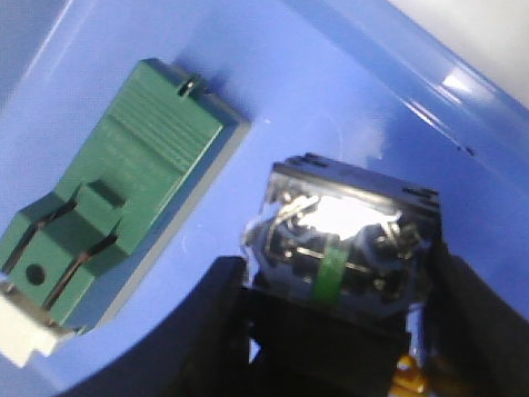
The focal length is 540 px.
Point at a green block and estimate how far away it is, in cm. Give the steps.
Pixel: (138, 159)
Endpoints: (32, 299), (197, 77)
Apparent span = √((197 − 32)² + (299 − 77)²) = 277 px
Physical span ≈ 10.8 cm
Distance from the camera = focal length × physical span ÷ apparent span = 540 × 10.8 ÷ 277 = 21.1 cm
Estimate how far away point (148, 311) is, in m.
0.259
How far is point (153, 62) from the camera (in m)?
0.216
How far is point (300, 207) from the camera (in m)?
0.112
